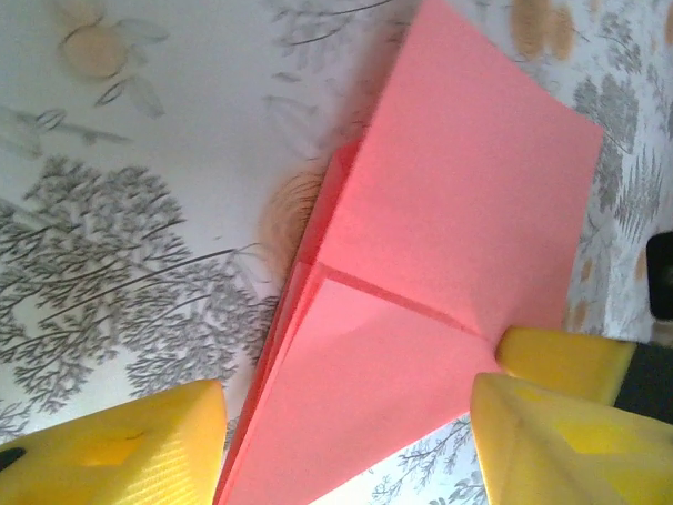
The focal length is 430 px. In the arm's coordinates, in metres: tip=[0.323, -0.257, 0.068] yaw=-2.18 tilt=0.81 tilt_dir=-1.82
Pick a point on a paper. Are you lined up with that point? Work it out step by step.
Paper: at (431, 250)
Going straight down, the gripper lands at: (227, 331)
Error right in the picture: about 0.072 m
Error up in the picture: about 0.016 m
Picture right, in the arm's axes = (cos(yaw), sin(yaw)) = (cos(-2.18), sin(-2.18)) = (-0.572, -0.820)
Picture up, in the arm's axes = (-sin(yaw), cos(yaw)) = (0.820, -0.572)
Move = error right * picture right + error up * picture up = 0.072 * (-0.572, -0.820) + 0.016 * (0.820, -0.572) = (-0.028, -0.068) m
Target = tip + move = (0.323, -0.257) + (-0.028, -0.068) = (0.295, -0.325) m
Distance to move = sqrt((-0.028)^2 + (-0.068)^2) = 0.074 m
Lined up (within 0.02 m)? 0.074 >= 0.02, so no
